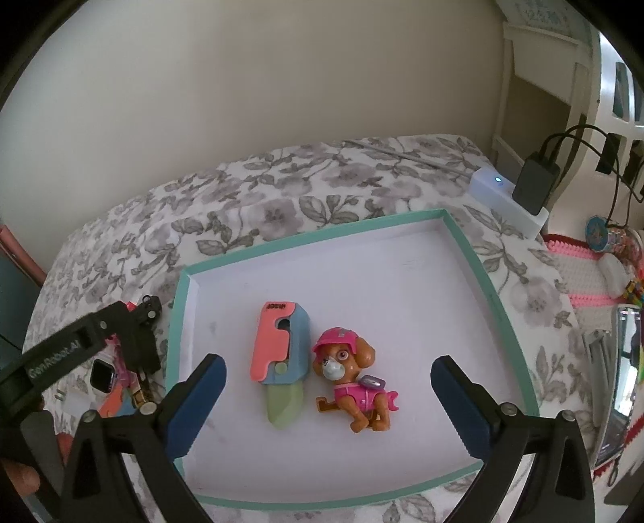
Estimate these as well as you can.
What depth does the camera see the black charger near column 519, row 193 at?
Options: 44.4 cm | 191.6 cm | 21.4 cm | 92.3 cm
21.4 cm
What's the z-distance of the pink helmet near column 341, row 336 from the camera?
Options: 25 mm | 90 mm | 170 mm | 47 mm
170 mm
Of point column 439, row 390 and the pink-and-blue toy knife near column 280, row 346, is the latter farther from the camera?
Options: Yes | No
Yes
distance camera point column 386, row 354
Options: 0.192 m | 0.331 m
0.192 m
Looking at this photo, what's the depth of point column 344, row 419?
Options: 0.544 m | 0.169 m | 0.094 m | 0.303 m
0.169 m
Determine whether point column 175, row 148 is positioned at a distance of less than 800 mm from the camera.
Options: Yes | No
Yes
